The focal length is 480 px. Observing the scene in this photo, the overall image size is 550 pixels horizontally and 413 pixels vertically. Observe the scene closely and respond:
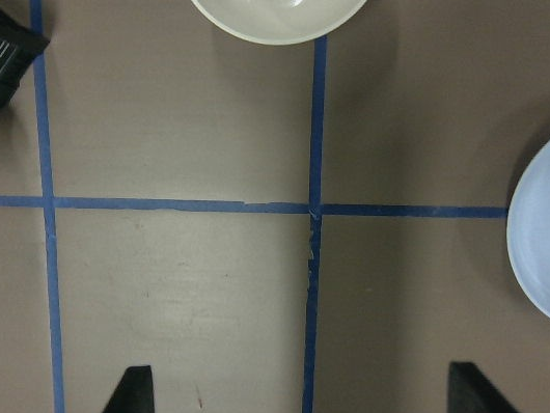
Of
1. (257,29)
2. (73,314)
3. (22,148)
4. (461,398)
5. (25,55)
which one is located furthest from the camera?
(73,314)

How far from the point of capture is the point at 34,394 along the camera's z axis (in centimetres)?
46.7

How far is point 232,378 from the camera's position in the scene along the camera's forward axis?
461mm

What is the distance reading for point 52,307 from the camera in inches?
17.69

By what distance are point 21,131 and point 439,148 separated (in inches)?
14.41

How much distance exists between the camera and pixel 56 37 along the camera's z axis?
403 mm

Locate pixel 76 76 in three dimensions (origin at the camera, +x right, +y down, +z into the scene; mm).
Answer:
(-171, -112, 409)

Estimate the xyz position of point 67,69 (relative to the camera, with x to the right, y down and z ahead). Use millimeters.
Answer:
(-178, -118, 408)

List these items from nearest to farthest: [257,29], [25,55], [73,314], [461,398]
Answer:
[461,398] < [257,29] < [25,55] < [73,314]

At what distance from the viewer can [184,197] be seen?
428 millimetres

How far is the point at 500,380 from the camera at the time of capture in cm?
45.8

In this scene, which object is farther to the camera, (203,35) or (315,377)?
(315,377)

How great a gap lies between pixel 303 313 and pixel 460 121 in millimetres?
218

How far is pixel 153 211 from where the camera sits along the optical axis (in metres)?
0.431

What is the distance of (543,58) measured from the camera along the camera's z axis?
402mm

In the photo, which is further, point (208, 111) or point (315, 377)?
point (315, 377)

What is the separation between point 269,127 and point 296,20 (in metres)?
0.089

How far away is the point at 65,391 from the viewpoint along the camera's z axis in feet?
1.529

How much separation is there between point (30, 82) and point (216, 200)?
0.191 metres

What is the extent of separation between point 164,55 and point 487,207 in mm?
309

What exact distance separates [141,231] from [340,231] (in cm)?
18.0

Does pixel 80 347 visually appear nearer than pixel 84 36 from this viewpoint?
No

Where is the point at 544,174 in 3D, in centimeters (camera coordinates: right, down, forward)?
(22.8, -2.7, 41.4)
